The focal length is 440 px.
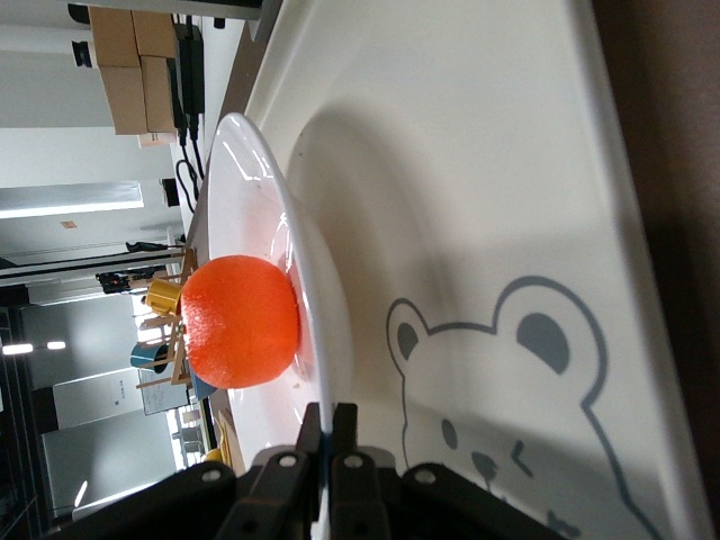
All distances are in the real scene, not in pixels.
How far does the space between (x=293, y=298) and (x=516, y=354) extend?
5.18 inches

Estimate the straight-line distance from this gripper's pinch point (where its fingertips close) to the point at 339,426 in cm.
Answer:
2.7

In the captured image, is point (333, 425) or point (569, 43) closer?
point (569, 43)

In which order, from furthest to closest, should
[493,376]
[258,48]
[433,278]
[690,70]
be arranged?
1. [258,48]
2. [433,278]
3. [493,376]
4. [690,70]

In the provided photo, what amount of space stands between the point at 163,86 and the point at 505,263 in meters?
0.953

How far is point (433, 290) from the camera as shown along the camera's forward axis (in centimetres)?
15.7

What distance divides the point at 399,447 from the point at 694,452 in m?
0.129

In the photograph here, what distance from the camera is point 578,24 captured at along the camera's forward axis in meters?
0.088

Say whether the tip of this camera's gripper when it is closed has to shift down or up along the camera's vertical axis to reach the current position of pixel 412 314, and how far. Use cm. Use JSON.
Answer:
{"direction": "up", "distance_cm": 4.3}

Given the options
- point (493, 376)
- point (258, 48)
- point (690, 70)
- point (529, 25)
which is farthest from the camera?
point (258, 48)

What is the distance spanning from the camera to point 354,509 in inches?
3.65

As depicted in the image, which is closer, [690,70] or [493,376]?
[690,70]

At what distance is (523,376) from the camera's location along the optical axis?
0.122 meters

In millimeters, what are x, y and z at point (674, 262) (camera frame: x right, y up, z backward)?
(62, 2, -86)

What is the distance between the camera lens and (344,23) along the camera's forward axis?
18.8 centimetres

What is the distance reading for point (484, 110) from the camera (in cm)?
12.2

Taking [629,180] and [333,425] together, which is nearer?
[629,180]

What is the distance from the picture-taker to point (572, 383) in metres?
0.108

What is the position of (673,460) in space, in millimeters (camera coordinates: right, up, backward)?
(62, -38, -87)

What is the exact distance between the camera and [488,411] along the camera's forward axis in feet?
0.453

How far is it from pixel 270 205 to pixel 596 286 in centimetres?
17.3

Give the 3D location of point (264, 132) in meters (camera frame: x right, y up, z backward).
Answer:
(-0.073, 0.104, -0.323)

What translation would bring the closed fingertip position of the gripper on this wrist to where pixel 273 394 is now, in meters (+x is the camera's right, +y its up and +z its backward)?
(-0.043, -0.015, -0.100)

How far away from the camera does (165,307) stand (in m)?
0.928

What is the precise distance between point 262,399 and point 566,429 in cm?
20.2

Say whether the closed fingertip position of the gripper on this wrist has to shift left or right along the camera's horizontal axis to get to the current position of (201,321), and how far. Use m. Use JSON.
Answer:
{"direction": "left", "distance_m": 0.065}

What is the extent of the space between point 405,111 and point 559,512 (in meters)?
0.135
